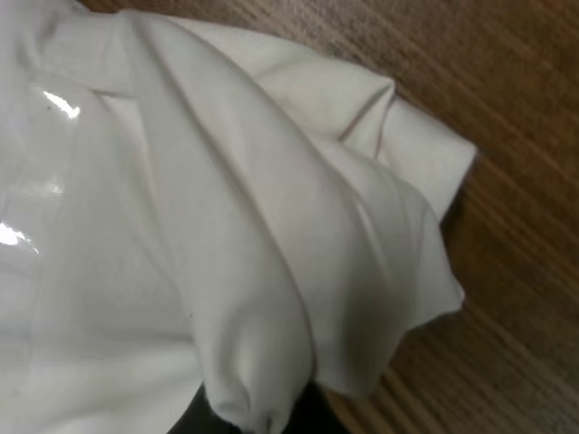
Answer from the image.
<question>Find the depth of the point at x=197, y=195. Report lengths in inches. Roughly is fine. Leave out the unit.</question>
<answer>4</answer>
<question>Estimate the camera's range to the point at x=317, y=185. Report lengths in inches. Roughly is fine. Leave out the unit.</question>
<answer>4</answer>
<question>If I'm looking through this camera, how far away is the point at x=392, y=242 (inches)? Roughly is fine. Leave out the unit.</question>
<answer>4</answer>
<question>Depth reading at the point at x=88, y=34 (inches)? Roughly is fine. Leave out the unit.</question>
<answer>4</answer>
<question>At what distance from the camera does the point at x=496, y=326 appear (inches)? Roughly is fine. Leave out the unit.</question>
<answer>4</answer>
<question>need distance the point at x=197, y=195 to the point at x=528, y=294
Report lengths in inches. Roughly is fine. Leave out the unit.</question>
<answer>3</answer>
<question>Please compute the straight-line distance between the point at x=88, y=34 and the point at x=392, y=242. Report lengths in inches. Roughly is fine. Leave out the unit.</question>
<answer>4</answer>
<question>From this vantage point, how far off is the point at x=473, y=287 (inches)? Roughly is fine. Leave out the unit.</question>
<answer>4</answer>
